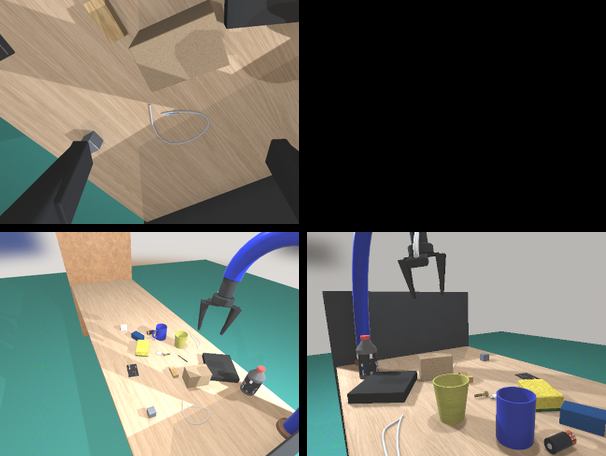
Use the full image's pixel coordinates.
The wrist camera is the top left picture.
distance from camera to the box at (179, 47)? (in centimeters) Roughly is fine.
28 cm

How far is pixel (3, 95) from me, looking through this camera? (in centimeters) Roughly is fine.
46 cm

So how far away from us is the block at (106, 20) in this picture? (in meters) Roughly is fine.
0.33 m

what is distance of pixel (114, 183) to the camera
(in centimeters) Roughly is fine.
58 cm

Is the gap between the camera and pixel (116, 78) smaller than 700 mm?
yes

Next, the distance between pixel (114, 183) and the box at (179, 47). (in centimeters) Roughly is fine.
41 cm

